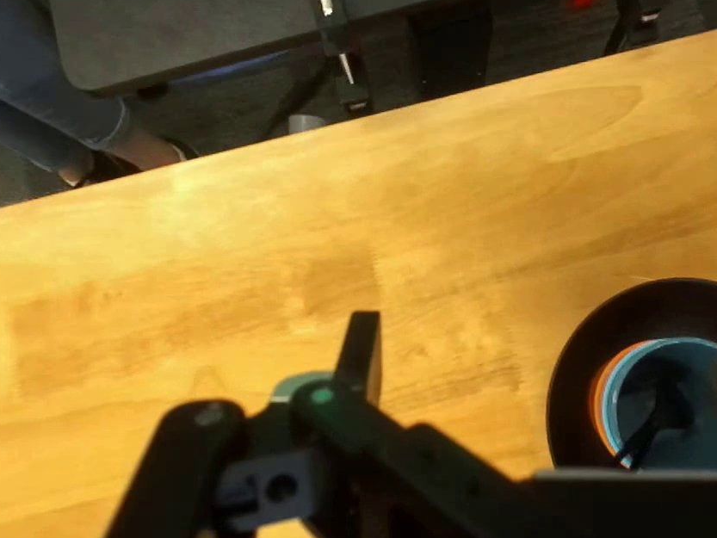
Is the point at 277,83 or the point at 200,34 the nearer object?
the point at 200,34

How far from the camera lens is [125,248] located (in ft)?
1.603

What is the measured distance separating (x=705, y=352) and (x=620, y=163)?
159 mm

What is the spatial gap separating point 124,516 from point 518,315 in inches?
15.00

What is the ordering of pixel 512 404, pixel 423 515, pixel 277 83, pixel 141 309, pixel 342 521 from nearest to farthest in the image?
pixel 423 515, pixel 342 521, pixel 512 404, pixel 141 309, pixel 277 83

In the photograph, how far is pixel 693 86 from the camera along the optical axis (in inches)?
17.55

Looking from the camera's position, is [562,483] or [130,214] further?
[130,214]

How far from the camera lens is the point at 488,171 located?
1.496 ft

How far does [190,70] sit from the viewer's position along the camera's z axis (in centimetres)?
44.8

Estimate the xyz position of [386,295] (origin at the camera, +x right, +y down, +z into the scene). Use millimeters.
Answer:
(21, 19, 457)

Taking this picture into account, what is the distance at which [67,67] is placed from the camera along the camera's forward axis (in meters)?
0.457

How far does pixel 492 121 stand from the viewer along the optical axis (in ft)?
1.512

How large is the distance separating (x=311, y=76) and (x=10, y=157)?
2.153 ft

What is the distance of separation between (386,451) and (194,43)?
16.16 inches

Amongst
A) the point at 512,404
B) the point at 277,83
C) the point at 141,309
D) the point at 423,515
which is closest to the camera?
the point at 423,515

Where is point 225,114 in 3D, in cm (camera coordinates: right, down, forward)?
(-27.0, -31.9, 134.2)

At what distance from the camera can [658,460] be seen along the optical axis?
402mm

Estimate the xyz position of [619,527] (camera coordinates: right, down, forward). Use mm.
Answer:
(35, 34, 81)

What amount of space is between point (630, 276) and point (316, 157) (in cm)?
24.5

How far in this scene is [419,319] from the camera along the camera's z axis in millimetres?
451

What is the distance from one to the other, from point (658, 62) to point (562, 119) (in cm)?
8.5

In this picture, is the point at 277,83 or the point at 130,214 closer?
the point at 130,214

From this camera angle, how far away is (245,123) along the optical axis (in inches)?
52.43
